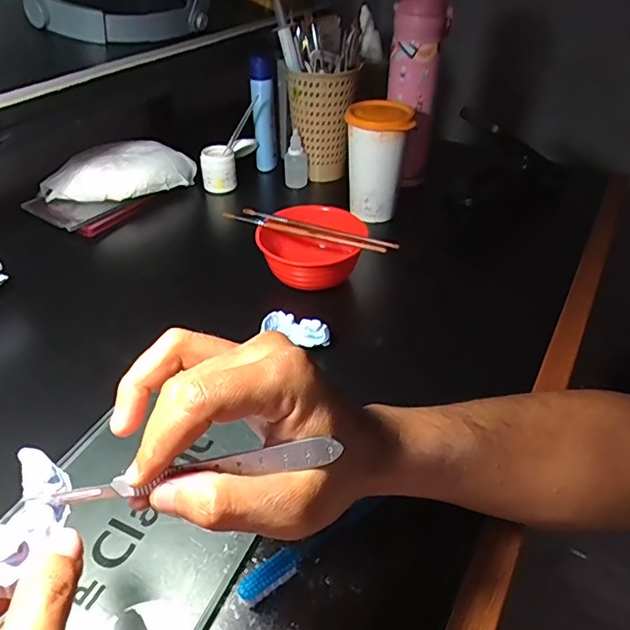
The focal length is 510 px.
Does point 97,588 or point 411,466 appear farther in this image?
point 97,588

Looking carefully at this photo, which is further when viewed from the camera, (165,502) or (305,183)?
(305,183)

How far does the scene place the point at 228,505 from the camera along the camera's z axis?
8.20 inches

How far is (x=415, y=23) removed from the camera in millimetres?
588

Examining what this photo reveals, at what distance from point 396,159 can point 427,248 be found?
18.3cm

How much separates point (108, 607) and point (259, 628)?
87 mm

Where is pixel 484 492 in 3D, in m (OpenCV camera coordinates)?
(0.096, 0.101, 0.291)

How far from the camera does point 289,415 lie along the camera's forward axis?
8.88 inches

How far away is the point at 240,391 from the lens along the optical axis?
0.216 meters

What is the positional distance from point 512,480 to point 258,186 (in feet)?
1.869

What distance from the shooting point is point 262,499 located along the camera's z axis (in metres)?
0.214

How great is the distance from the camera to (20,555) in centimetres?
20.9

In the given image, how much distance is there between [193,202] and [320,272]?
11.77 inches

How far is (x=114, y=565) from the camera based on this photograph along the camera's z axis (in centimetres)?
31.0

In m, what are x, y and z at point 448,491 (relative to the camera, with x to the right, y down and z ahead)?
(0.074, 0.098, 0.285)

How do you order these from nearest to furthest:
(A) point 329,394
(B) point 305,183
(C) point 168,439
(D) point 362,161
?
(C) point 168,439
(A) point 329,394
(D) point 362,161
(B) point 305,183

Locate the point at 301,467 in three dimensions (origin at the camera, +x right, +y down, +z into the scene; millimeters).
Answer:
(-6, 67, 227)

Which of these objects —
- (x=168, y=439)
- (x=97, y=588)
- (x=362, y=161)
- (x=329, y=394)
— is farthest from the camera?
(x=362, y=161)

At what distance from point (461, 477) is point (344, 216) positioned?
326 mm

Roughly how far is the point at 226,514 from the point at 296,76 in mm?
570

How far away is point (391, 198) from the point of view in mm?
609

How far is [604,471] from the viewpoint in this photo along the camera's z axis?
304mm

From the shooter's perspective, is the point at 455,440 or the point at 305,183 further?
the point at 305,183
